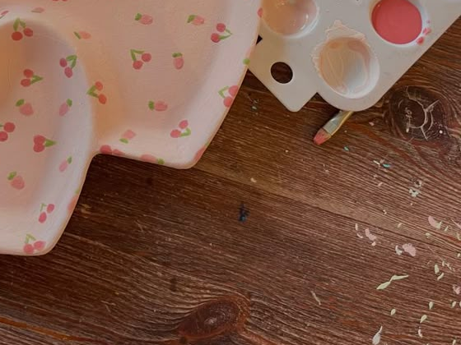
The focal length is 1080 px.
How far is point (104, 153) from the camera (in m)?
0.556
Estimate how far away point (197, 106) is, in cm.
56.6
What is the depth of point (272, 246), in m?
0.560
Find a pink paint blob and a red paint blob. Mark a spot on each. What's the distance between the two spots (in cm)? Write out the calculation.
Pink paint blob: at (289, 10), depth ~ 59.8 cm
Red paint blob: at (397, 20), depth ~ 58.9 cm
Gap in the image plane ~ 5.8 cm
Depth gap = 59.8 - 58.9 = 0.9 cm
Distance = sqrt(gap in the image plane**2 + depth gap**2) = sqrt(5.8**2 + 0.9**2) = 5.9 cm
